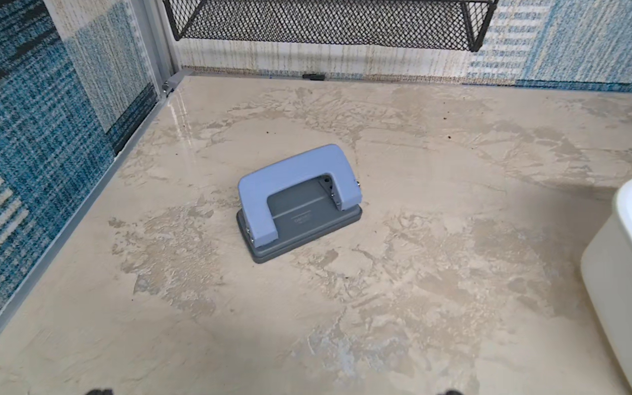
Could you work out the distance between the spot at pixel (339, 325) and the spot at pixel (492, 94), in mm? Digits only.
351

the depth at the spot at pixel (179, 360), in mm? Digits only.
213

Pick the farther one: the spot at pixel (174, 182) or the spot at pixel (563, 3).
spot at pixel (563, 3)

